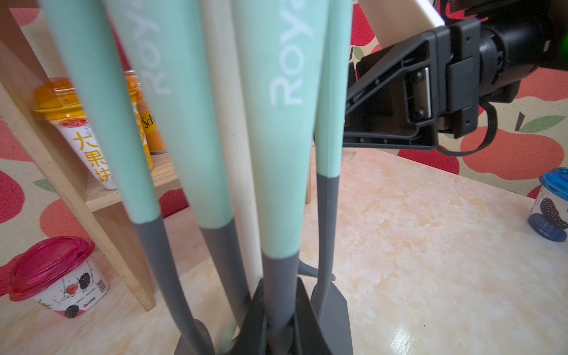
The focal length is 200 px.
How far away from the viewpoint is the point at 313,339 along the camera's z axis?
6.1cm

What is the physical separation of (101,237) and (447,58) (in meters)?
0.38

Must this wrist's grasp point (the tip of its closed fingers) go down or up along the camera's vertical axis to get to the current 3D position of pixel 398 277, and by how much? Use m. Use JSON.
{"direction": "down", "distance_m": 0.120}

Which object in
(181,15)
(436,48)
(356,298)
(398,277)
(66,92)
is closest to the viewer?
(181,15)

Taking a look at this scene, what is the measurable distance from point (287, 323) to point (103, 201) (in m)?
0.27

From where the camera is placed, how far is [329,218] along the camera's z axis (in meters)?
0.09

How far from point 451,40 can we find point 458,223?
18.13 inches

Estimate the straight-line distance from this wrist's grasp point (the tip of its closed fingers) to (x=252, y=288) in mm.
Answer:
18

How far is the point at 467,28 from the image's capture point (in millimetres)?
113

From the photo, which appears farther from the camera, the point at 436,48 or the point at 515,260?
the point at 515,260

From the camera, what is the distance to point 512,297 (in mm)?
310

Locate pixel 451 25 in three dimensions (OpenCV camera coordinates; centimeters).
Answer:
(10.1, -8.1, 11.6)

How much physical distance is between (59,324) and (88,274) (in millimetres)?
90

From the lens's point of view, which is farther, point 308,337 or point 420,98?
point 420,98

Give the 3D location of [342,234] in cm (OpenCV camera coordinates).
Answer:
(13.5, 12.3, 43.0)

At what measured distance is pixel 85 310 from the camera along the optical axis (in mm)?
341

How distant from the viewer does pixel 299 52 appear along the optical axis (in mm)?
39

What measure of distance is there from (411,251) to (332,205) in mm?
399

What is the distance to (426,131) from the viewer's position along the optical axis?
130mm

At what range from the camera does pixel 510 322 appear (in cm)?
28.5

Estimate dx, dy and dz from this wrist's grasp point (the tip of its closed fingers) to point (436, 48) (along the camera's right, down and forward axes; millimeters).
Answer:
(91, -118, 20)

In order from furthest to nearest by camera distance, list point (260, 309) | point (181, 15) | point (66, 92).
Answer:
1. point (66, 92)
2. point (260, 309)
3. point (181, 15)

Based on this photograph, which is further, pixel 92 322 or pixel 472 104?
pixel 92 322

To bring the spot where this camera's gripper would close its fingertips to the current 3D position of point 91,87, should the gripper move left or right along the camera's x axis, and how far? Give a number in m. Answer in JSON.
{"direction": "left", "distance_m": 0.049}

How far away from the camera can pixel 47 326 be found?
0.33m

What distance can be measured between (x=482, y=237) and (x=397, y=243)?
0.17 meters

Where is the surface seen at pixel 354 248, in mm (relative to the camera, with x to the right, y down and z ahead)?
(149, 141, 399)
